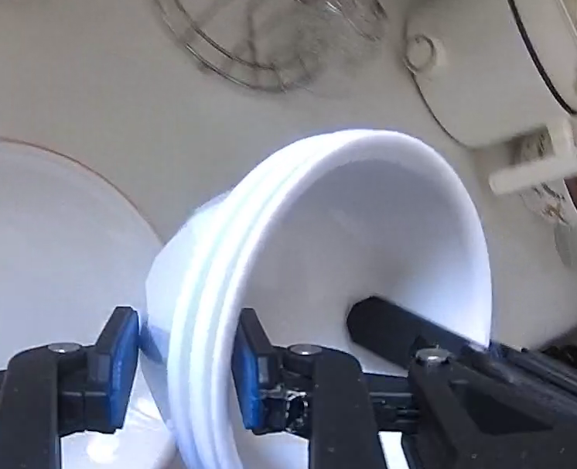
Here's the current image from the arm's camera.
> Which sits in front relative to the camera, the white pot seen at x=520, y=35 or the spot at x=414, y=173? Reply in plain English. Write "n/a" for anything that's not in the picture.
Of the two, the white pot seen at x=520, y=35 and the spot at x=414, y=173, the one nearest the camera is the spot at x=414, y=173.
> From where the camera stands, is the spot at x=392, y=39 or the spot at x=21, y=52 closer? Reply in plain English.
For the spot at x=392, y=39 versus the spot at x=21, y=52, closer to the camera is the spot at x=21, y=52.
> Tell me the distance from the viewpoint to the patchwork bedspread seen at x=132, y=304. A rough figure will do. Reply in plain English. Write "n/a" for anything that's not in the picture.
n/a
